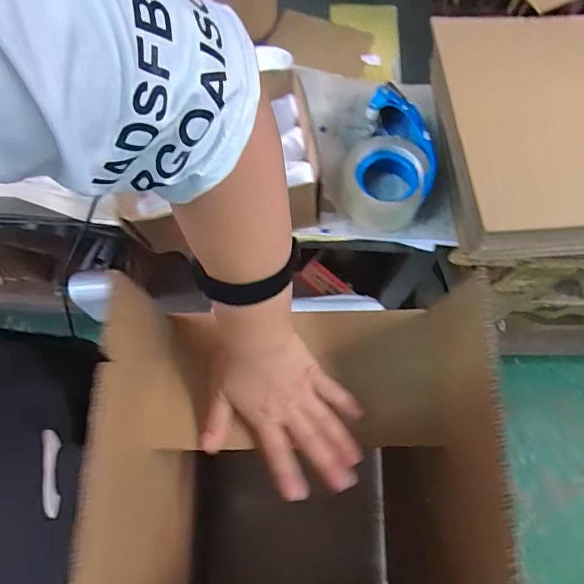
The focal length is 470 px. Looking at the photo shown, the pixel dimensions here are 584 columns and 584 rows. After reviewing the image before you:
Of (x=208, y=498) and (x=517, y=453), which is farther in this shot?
(x=517, y=453)

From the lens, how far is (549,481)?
115.1 centimetres

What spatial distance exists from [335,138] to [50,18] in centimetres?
46.1

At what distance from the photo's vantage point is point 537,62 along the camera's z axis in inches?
20.58

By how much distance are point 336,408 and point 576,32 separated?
479 mm

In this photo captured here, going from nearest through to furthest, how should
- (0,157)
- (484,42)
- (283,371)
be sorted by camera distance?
(0,157), (283,371), (484,42)

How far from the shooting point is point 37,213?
1.875 ft

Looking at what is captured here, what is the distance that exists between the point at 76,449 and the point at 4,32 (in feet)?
0.823

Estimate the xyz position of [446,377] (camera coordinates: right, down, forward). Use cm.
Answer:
(13.8, 7.6, 41.2)

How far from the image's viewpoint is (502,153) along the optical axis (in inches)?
21.96

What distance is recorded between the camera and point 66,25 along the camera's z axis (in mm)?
165

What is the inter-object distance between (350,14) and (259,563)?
2.612 ft

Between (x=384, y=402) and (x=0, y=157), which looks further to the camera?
(x=384, y=402)

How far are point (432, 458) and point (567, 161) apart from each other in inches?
18.14

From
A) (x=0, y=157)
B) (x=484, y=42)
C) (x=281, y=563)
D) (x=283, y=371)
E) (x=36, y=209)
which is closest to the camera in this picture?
(x=0, y=157)

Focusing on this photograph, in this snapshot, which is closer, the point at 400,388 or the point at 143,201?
the point at 400,388

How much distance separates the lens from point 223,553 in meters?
0.682

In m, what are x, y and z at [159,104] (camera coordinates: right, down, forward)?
(-0.056, -0.080, 0.203)

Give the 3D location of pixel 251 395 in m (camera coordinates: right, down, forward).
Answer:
(-0.036, 0.091, 0.411)

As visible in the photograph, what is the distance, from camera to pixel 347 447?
1.360 ft

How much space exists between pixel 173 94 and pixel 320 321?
11.64 inches

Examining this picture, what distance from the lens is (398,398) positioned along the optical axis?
42.9cm

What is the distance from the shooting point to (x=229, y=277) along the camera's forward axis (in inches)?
12.56
